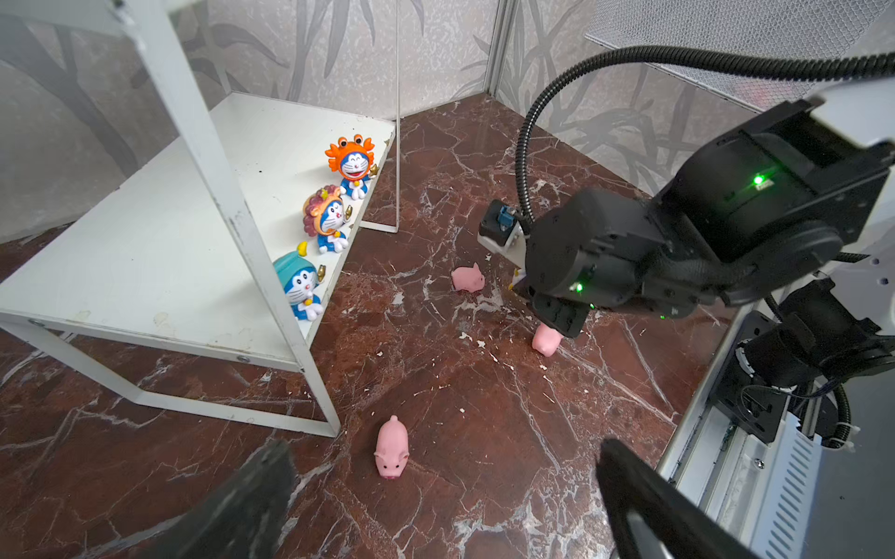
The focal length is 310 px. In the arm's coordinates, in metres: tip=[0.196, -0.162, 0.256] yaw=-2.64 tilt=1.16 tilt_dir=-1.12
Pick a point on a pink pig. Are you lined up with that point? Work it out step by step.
Pink pig: at (393, 453)
Going straight down, the gripper lands at: (410, 525)
Error right in the picture ≈ -0.021 m
Error up in the picture ≈ 0.050 m
Picture right, in the arm's axes = (cos(yaw), sin(yaw)) = (cos(-2.64), sin(-2.64)) = (-0.877, -0.481)
Picture up, in the arm's axes = (-sin(yaw), cos(yaw)) = (0.481, -0.877)
Move = error right · picture right + error up · picture up = -0.021 · (-0.877, -0.481) + 0.050 · (0.481, -0.877) = (0.042, -0.034) m
Target = tip + move = (0.196, -0.162) + (0.042, -0.034) = (0.238, -0.196) m
Distance to move = √(0.042² + (-0.034)²) = 0.054 m
Lined up (within 0.02 m)? 0.054 ≥ 0.02, so no
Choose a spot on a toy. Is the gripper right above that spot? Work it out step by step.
Toy: at (352, 154)
Going straight down, the gripper lands at: (410, 525)
Error right in the picture ≈ -0.070 m
Error up in the picture ≈ 0.223 m
Picture right, in the arm's axes = (cos(yaw), sin(yaw)) = (cos(-2.64), sin(-2.64)) = (-0.877, -0.481)
Picture up, in the arm's axes = (-sin(yaw), cos(yaw)) = (0.481, -0.877)
Move = error right · picture right + error up · picture up = -0.070 · (-0.877, -0.481) + 0.223 · (0.481, -0.877) = (0.169, -0.162) m
Target = tip + move = (0.196, -0.162) + (0.169, -0.162) = (0.365, -0.324) m
Distance to move = √(0.169² + (-0.162)²) = 0.234 m
Lined up (within 0.02 m)? 0.234 ≥ 0.02, so no
